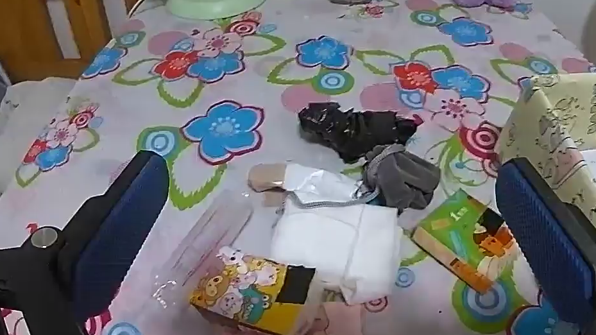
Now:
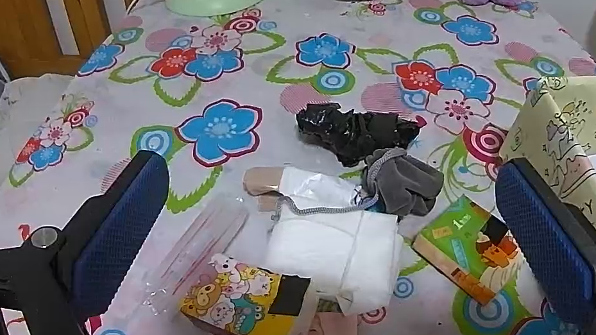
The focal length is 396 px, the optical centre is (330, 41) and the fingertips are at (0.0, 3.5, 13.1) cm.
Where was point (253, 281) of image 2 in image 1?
[260, 272]
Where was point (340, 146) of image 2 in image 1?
[340, 144]
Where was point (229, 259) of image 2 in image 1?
[236, 252]
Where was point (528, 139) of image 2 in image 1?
[521, 135]
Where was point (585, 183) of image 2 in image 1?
[576, 174]
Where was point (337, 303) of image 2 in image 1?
[340, 293]
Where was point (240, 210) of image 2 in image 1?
[245, 205]
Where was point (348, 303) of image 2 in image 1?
[351, 292]
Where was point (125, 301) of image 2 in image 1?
[133, 296]
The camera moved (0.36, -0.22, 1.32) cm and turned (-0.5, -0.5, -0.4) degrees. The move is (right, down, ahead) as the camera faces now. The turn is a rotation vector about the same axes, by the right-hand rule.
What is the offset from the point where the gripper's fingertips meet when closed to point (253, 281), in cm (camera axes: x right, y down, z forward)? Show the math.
Same point in image 1: (260, 272)
Lens distortion: too large to triangulate
Depth ≈ 20.3 cm
Right of the camera ≈ -4.6 cm
Down from the camera ≈ 14.4 cm
From the fingertips = (right, down, depth) − fingertips = (-4.6, 14.4, 20.3) − (0.0, 3.5, 13.1) = (-4.6, 10.9, 7.2) cm
If I closed now, would that point be between the fingertips? no
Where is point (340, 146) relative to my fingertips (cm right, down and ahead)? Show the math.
Same point in image 1: (340, 144)
Lens distortion: small
Corrected for the turn = (340, 144) rotated by (0.5, 0.5, 0.4) degrees = (343, 140)
Parallax in y = 140 − 146 = -6 px, too small to triangulate
Depth ≈ 33.0 cm
Right of the camera ≈ 0.9 cm
Down from the camera ≈ 9.0 cm
From the fingertips = (right, down, depth) − fingertips = (0.9, 9.0, 33.0) − (0.0, 3.5, 13.1) = (0.9, 5.5, 19.9) cm
If I closed now, would that point be between the fingertips? no
